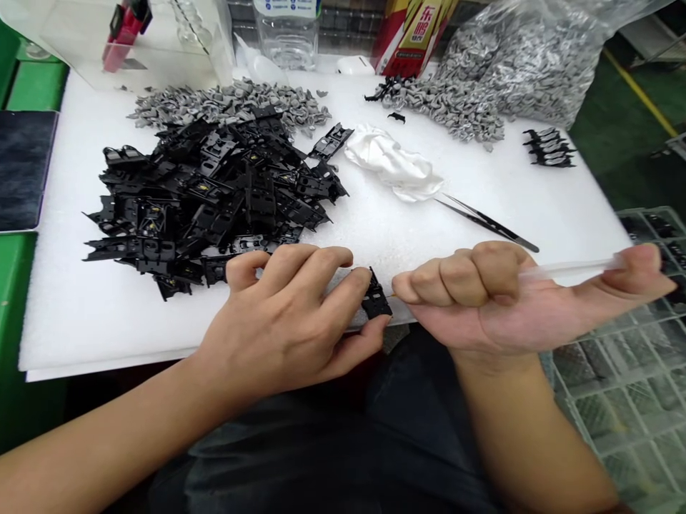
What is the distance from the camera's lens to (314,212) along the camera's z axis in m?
0.201

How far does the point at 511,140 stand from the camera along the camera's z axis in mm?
292

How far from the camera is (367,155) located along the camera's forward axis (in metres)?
0.224

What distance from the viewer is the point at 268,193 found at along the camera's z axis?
172mm

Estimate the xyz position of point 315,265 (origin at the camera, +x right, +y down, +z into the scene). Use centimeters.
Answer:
(-1.7, 0.7, 14.1)

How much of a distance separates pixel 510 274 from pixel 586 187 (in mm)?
286

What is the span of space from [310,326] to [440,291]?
8.8 cm

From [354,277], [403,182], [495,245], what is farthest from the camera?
[403,182]

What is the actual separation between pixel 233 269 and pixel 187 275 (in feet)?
0.182

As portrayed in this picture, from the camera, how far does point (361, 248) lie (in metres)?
0.215

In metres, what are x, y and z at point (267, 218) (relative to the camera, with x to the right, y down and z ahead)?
(-0.057, -0.039, 0.169)

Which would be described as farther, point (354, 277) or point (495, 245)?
point (354, 277)

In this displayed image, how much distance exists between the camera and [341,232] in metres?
0.216

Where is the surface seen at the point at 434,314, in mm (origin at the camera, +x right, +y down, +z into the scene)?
(71, 59, 178)

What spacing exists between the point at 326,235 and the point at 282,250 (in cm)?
8.3

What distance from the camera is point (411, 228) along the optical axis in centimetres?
23.2

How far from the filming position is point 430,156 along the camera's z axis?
10.42 inches

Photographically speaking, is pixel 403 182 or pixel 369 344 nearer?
pixel 369 344

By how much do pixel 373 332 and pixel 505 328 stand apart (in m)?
0.085

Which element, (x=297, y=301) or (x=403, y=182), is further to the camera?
(x=403, y=182)

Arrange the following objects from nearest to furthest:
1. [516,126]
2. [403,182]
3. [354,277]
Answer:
1. [354,277]
2. [403,182]
3. [516,126]

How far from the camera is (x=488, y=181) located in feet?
0.876

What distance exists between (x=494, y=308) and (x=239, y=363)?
0.170m
